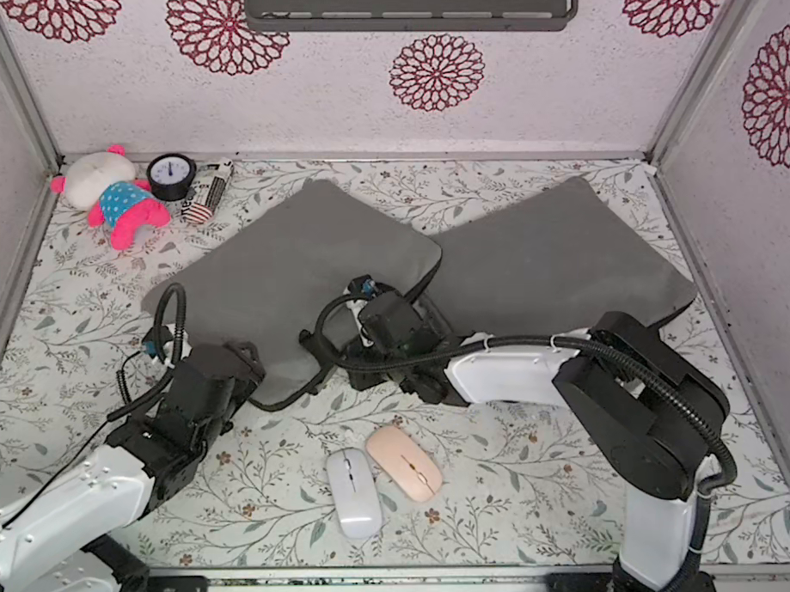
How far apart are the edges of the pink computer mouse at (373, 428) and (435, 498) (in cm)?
12.1
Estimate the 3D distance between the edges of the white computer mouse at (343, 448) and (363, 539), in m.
0.112
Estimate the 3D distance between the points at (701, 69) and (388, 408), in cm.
78.9
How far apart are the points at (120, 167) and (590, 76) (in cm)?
85.8
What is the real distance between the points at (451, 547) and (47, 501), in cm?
51.2
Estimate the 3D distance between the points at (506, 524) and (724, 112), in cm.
77.8
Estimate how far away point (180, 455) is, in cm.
63.6
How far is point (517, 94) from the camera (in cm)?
118.0
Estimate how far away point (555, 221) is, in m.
1.121
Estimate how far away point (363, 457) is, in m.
0.859
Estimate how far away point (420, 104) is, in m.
1.201
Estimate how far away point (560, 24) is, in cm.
95.0
